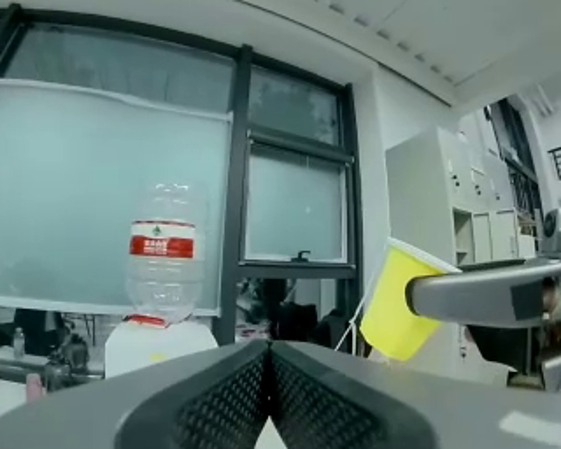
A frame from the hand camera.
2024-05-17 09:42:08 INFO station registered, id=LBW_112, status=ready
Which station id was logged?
The logged station id is LBW_112.

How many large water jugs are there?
Just one

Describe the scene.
A gripper with dark textured fingertips points into a room with dark-framed windows. A large clear water jug with a red and white label stands upside down on a white base at the left. On the right are a bright yellow container, a grey robotic-looking arm and pale lockers.

The point at (414,85) or the point at (288,251): which one is farther away from the camera? Use a full sentence.
Measured from the camera, the farther of the point at (414,85) and the point at (288,251) is the point at (414,85).

Give me the range from the camera to the point seen at (397,306). Use a full sentence.
The camera is separated from the point seen at (397,306) by 18 centimetres.

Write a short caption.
Gripper view of an indoor workspace

